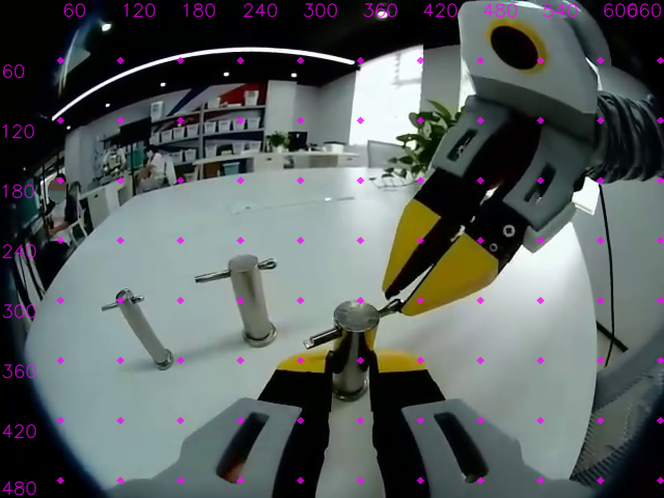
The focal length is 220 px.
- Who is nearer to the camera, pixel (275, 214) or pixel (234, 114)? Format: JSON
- {"value": "pixel (275, 214)"}
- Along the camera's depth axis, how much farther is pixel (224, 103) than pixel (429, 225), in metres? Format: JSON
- {"value_m": 3.676}
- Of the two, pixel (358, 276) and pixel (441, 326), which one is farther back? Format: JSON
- {"value": "pixel (358, 276)"}
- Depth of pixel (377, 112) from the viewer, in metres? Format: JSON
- {"value_m": 3.327}
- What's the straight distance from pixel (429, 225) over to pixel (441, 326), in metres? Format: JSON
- {"value_m": 0.116}
